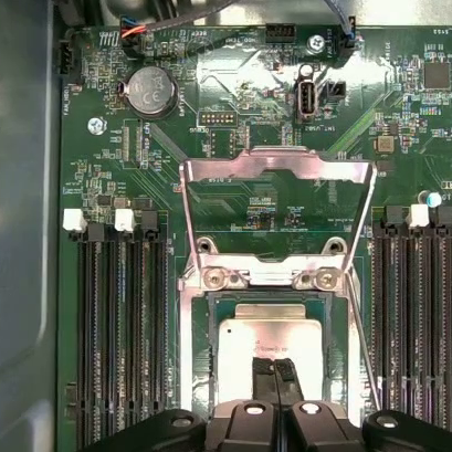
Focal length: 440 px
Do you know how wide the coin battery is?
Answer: 2.2 cm
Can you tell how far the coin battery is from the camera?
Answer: 18.1 cm
